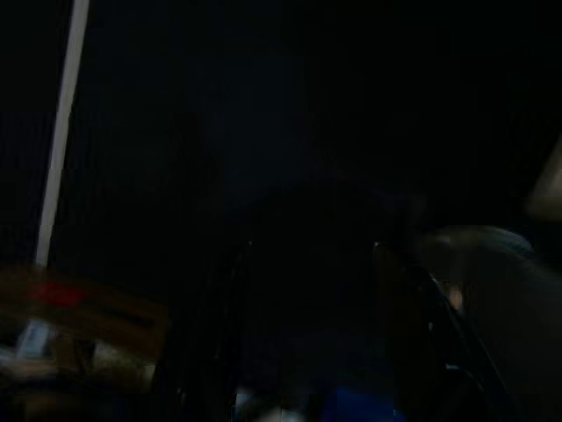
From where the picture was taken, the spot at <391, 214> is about 52.6 centimetres away.
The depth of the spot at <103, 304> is 55.7 centimetres.
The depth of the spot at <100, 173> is 57.9 centimetres.
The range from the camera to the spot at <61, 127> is 57.9 centimetres.
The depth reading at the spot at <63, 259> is 59.6 centimetres.
